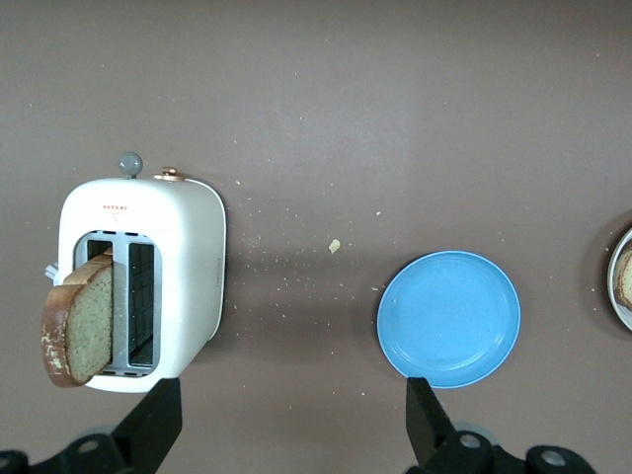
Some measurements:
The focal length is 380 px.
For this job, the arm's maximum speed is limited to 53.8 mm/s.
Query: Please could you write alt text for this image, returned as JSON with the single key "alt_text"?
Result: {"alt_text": "White toaster holding a slice of bread next to an empty blue plate on a surface scattered with crumbs, seen from above a robot gripper."}
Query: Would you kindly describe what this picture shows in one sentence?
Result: A white toaster with a slice of bread in it stands on a crumb-strewn grey-brown surface beside an empty blue plate, with part of another dish holding bread at the right edge and two black gripper fingers at the bottom.
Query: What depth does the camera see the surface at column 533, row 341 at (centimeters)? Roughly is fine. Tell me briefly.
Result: The surface at column 533, row 341 has a depth from the camera of 55 centimetres.
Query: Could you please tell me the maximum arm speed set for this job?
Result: 53.8 mm/s
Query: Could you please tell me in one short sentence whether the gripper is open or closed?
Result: The gripper is open.
